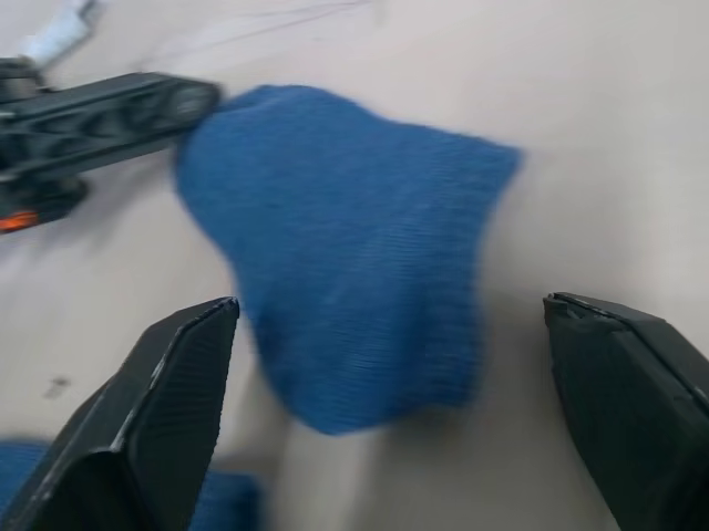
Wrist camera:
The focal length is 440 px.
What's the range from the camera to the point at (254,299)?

approx. 112 mm

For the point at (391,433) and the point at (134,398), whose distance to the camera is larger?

the point at (391,433)

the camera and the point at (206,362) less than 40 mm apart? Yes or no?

no

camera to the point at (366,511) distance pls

approx. 86 mm

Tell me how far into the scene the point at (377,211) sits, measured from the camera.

approx. 112 mm

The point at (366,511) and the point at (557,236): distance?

approx. 75 mm

